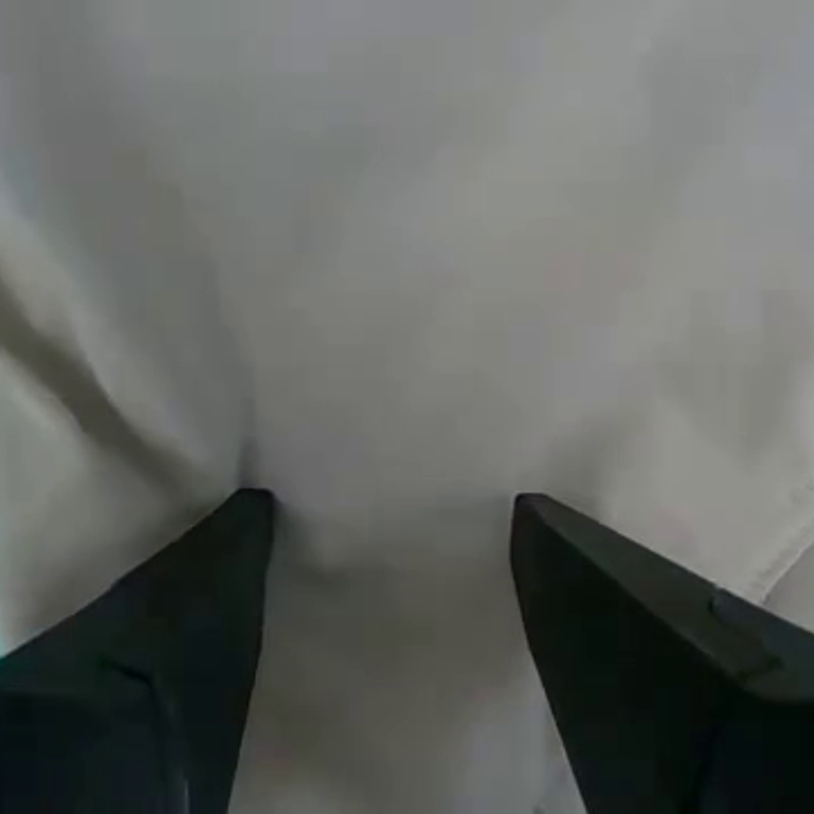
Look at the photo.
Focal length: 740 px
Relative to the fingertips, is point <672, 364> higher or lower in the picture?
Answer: higher
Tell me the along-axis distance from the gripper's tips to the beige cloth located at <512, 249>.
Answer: roughly 8 millimetres
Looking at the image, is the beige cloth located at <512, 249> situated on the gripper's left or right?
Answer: right
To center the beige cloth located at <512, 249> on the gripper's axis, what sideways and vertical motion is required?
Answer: 15 millimetres to the right, then 41 millimetres up
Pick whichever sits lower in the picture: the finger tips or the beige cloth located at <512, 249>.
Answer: the finger tips
